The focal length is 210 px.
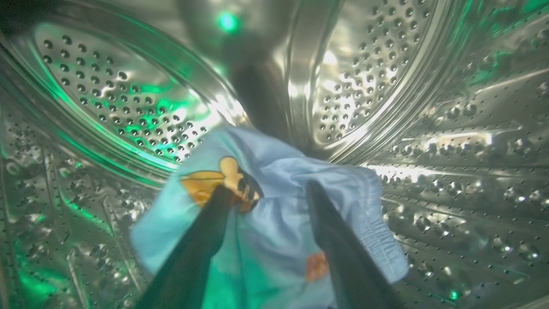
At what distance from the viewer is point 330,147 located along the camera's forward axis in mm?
306
